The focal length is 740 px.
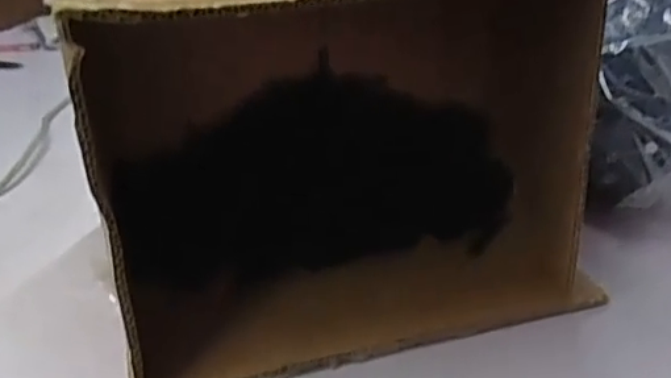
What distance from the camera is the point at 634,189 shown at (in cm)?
62.8

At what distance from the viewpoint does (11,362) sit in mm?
526

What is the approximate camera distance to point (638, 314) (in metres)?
0.584

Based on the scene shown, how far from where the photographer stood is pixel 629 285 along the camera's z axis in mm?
581

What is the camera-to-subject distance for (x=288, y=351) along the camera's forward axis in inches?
19.42

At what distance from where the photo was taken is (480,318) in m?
0.506

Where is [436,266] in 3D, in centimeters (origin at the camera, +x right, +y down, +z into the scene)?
(8.0, 6.2, 58.2)

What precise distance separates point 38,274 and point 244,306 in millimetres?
185

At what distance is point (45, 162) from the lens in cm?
80.3

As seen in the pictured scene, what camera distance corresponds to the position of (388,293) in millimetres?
551

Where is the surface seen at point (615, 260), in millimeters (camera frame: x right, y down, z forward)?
(229, 58, 596)

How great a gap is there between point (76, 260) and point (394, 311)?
290 mm

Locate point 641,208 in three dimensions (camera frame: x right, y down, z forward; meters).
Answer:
(0.263, 0.017, 0.628)

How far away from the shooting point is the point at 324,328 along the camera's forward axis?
513mm
